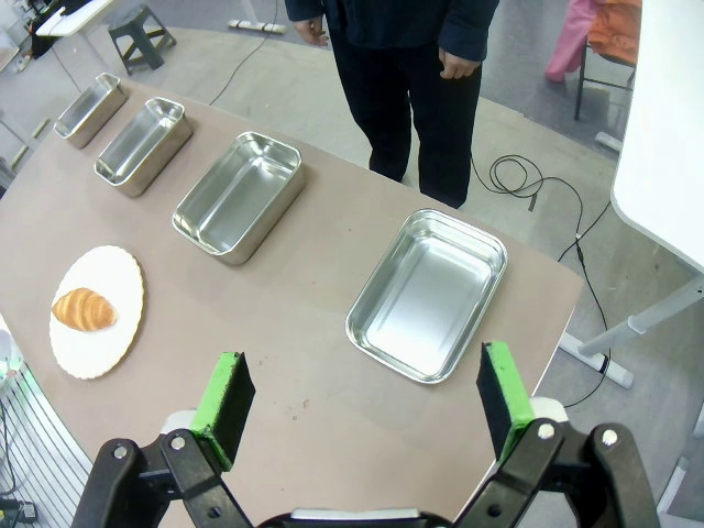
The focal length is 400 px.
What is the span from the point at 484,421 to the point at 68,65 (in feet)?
13.148

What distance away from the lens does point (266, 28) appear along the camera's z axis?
2.144 metres

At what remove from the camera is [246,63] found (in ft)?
6.857

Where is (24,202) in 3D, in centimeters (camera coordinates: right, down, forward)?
(-77.3, -16.2, 69.6)

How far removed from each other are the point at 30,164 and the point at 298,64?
162.3cm

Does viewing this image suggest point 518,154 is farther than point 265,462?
Yes

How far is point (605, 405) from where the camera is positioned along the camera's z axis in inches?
43.32

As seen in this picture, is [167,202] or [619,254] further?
[619,254]

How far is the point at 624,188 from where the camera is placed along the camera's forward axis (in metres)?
0.493

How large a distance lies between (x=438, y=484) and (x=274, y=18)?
8.841 feet

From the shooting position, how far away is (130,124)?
628 mm

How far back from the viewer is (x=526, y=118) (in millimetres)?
1616

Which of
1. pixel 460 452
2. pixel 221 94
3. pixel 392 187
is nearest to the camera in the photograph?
pixel 460 452

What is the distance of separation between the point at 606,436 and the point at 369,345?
0.388 metres

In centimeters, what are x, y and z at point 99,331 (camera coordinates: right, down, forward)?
(-39.3, 9.3, 52.6)

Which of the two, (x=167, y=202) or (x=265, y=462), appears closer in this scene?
(x=265, y=462)

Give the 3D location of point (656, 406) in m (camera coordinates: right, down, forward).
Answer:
(1.071, 0.475, 1.050)

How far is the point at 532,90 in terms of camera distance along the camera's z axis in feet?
5.515

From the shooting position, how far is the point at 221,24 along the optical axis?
2313mm

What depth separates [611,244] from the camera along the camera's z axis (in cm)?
132.3

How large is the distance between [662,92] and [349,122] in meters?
1.419

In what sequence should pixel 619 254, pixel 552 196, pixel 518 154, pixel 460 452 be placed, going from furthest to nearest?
1. pixel 518 154
2. pixel 552 196
3. pixel 619 254
4. pixel 460 452

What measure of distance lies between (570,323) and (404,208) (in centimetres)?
104.0
